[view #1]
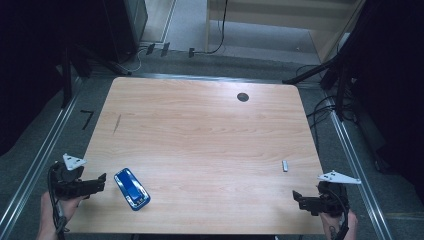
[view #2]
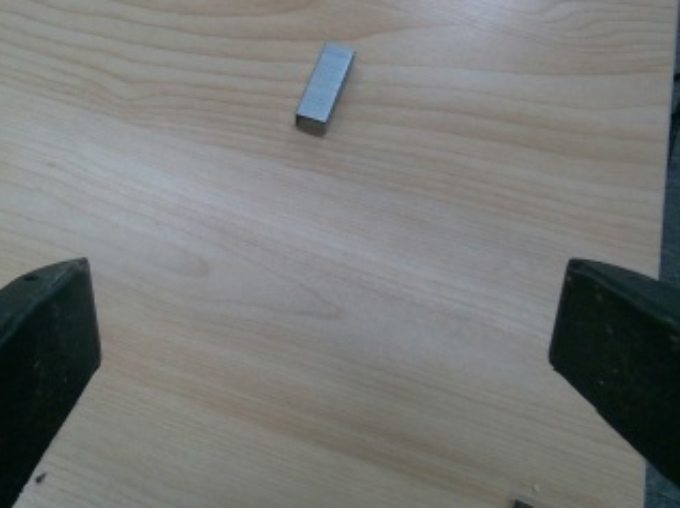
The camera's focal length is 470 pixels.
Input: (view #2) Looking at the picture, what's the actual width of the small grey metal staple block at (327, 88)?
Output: roughly 0.5 in
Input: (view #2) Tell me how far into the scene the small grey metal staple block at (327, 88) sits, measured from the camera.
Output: roughly 7.0 in
